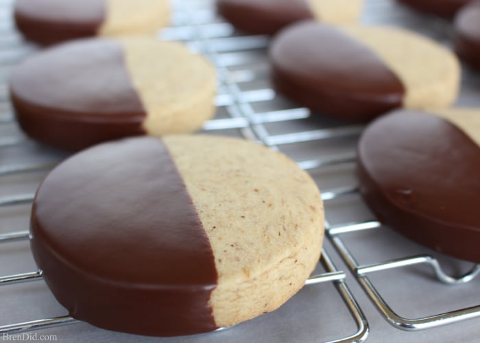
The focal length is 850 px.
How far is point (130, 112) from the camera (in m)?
0.232
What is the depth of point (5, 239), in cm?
20.8
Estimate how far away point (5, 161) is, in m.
0.243
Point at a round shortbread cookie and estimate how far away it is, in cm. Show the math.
Location: (175, 232)
Edges: (31, 241), (321, 226)
Span in pixels = √((321 - 31)² + (241 - 226)²) = 290 px
Real span ≈ 6.4 cm
Depth = focal length · real span / span in pixels = 850 · 6.4 / 290 = 18.8 cm
